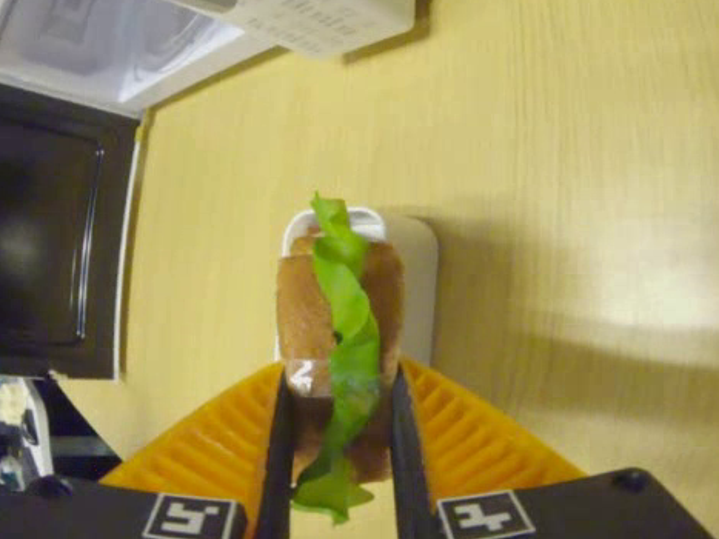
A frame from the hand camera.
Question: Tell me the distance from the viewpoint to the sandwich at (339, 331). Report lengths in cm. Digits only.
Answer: 12.9

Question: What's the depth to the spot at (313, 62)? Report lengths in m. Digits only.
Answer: 0.328

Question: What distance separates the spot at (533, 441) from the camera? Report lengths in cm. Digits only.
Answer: 10.5

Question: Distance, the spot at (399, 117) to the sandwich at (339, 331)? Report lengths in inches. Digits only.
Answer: 7.3

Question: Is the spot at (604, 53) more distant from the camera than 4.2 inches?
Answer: Yes.

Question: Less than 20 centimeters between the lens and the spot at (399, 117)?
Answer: No.

